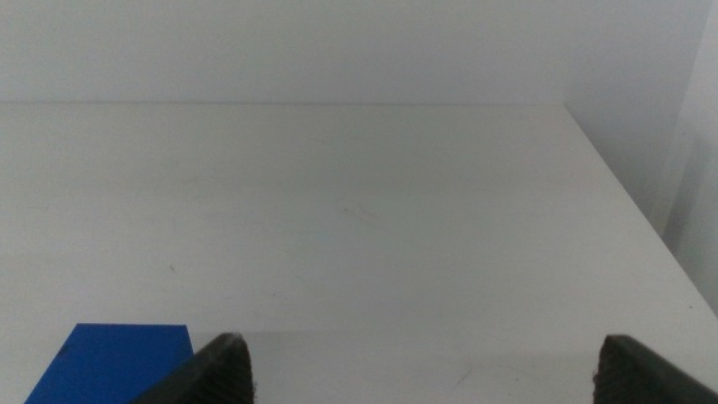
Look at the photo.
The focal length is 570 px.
[request] How far does the hand need to go straight ahead to be even with the blue cube (centimeters)? Return JSON.
[reply] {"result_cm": 11.0}
[request] is the blue cube on the gripper's right side
Return JSON.
[reply] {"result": false}
